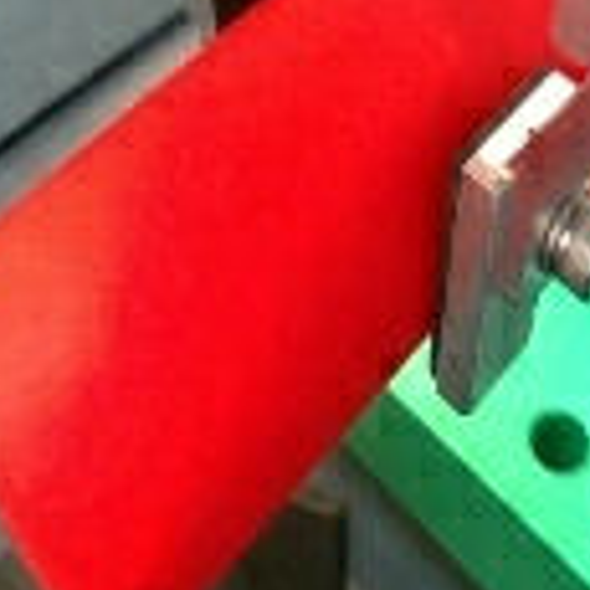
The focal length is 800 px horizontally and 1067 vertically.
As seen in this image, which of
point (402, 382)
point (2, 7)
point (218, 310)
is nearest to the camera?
point (218, 310)

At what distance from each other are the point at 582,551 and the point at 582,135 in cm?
17.0

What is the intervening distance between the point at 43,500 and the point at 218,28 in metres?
0.081

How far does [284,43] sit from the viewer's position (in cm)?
13.3

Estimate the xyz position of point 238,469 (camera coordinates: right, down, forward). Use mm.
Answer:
(-8, 20, 119)

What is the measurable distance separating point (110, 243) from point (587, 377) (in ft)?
0.740

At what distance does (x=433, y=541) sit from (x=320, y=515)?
86mm

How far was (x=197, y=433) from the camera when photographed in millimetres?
114

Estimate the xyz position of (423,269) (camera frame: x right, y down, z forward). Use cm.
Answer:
(2.2, -0.3, 13.6)

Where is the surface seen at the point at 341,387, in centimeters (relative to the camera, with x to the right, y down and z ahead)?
(0.8, 1.1, 13.0)

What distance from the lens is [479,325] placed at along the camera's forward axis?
13.0 centimetres

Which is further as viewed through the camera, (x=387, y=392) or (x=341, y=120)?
(x=387, y=392)

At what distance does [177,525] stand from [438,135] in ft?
0.205

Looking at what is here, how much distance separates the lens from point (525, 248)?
0.122 m

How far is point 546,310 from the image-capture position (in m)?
0.314

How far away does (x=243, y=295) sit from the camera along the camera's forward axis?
0.117 meters

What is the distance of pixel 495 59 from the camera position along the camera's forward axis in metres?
0.137

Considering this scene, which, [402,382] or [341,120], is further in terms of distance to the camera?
[402,382]

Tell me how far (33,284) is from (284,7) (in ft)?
0.180

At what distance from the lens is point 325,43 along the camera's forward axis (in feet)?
0.433

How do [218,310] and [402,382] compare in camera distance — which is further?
[402,382]

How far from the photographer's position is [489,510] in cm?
27.9

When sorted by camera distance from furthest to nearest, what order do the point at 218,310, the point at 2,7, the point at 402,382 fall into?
the point at 2,7 > the point at 402,382 > the point at 218,310
